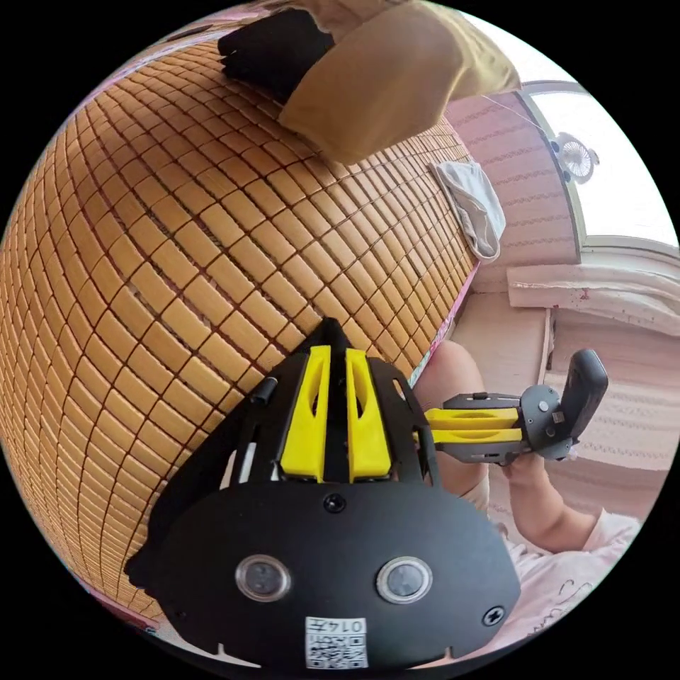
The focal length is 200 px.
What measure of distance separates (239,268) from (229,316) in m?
0.040

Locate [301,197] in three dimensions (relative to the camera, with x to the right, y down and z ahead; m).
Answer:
(-0.040, -0.144, 0.160)

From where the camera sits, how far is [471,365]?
29.4cm

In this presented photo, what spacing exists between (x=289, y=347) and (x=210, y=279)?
8.5 cm

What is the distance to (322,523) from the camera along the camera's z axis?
4.0cm

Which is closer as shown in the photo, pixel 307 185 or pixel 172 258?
pixel 172 258

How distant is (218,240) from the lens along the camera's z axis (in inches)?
5.02

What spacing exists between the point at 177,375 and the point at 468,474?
1.220ft

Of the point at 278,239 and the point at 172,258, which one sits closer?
the point at 172,258

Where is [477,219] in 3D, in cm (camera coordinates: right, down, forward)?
(29.1, -27.4, 32.0)

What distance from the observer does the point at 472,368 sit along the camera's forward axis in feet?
0.949

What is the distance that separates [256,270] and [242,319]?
41 millimetres

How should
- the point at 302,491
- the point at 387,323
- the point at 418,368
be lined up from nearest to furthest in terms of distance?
the point at 302,491, the point at 387,323, the point at 418,368

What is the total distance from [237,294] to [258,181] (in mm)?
110

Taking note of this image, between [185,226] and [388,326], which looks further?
[388,326]

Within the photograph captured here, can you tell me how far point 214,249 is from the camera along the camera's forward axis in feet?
0.417

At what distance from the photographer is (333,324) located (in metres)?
0.170

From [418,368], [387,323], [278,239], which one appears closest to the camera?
[278,239]

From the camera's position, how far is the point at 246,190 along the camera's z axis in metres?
0.132

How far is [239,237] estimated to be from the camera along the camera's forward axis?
0.136 meters

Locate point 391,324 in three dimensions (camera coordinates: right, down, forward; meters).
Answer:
(0.057, -0.025, 0.227)

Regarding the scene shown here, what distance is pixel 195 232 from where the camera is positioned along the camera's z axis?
0.381 feet

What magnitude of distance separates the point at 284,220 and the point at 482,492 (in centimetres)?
43.5
